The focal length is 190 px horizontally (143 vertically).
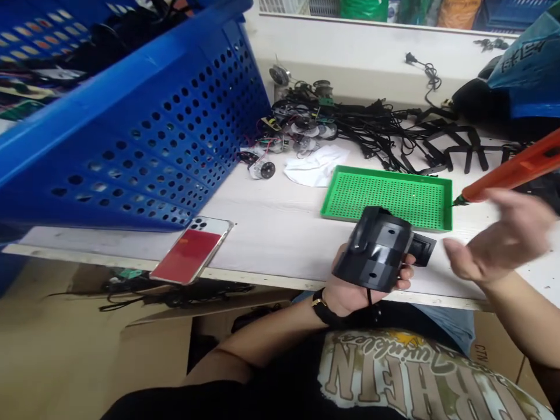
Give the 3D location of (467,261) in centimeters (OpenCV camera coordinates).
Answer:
(15.8, 6.2, 11.9)

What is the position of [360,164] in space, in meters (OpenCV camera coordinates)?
(0.172, -0.139, 0.394)

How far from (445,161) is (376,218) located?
33.2 centimetres

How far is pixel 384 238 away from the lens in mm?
180

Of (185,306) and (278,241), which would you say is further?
(185,306)

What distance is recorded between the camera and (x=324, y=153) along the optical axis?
401 millimetres

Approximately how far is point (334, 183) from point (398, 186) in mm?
138

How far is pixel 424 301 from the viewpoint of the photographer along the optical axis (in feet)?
0.803

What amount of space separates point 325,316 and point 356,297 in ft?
0.194

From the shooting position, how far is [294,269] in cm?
34.6

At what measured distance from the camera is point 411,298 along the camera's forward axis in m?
0.252

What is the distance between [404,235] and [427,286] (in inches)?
7.33

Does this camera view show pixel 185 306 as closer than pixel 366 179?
No

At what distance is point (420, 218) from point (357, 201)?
0.135m

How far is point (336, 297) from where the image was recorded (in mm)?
242

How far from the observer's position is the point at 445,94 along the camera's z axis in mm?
411

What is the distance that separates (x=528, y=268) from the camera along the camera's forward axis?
0.203 m

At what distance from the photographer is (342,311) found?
0.240 meters

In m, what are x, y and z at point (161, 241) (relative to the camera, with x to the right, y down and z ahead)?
(-0.198, 0.077, 0.447)

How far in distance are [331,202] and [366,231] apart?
0.619ft
